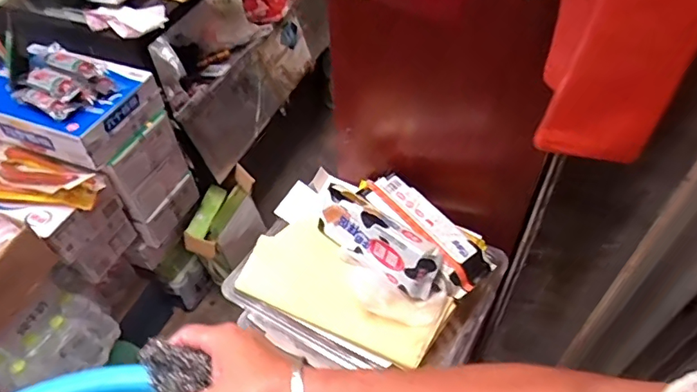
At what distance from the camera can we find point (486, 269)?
799mm

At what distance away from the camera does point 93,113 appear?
1.134 metres

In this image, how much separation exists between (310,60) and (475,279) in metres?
1.369

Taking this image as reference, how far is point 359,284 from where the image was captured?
2.586ft

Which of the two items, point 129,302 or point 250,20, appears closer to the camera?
point 129,302

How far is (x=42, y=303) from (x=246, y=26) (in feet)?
3.494

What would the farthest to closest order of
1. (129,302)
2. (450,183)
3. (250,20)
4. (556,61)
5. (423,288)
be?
1. (250,20)
2. (129,302)
3. (450,183)
4. (423,288)
5. (556,61)

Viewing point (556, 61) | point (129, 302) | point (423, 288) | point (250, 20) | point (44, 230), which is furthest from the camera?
point (250, 20)

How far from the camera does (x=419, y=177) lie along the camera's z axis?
93.1 cm

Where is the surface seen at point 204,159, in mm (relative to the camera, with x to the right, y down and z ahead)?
(-437, -111, 1522)

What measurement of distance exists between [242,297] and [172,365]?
48.1 centimetres

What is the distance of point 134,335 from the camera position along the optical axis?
1.641 m

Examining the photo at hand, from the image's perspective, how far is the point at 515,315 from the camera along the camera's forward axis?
0.757 metres

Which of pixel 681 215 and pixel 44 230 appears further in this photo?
pixel 44 230

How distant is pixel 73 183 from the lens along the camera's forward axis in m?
1.119

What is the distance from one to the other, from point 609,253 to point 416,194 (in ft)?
1.072

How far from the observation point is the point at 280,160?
2.211 metres

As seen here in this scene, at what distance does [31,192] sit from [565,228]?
111.6cm

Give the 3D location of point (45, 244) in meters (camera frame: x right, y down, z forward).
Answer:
(-0.663, 0.106, 1.094)

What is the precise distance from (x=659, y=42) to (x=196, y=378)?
44.0 centimetres

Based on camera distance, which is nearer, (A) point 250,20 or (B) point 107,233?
(B) point 107,233

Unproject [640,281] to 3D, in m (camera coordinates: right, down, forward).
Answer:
(0.310, 0.091, 0.534)

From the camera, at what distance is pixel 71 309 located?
1.207 meters
